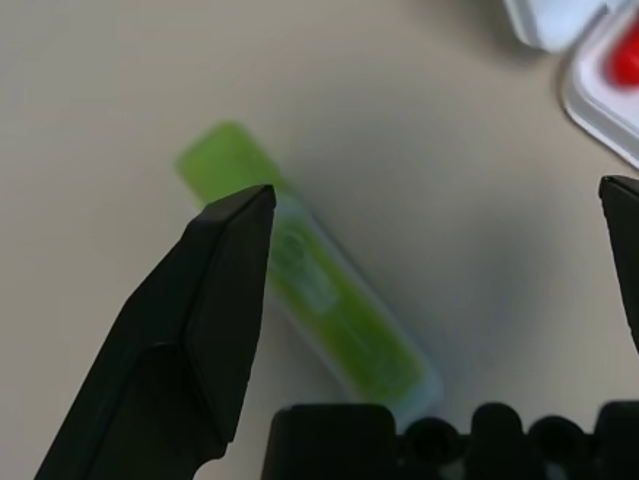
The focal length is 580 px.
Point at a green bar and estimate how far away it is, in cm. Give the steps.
Pixel: (317, 279)
Opposite edges: (278, 299), (341, 251)
Span in the image = √((341 − 278)² + (299 − 251)²) = 79 px
True span ≈ 2.4 cm
Depth = focal length × true span / span in the image = 580 × 2.4 / 79 = 17.6 cm
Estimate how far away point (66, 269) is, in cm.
18.8
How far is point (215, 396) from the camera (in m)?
0.086
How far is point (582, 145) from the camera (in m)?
0.190
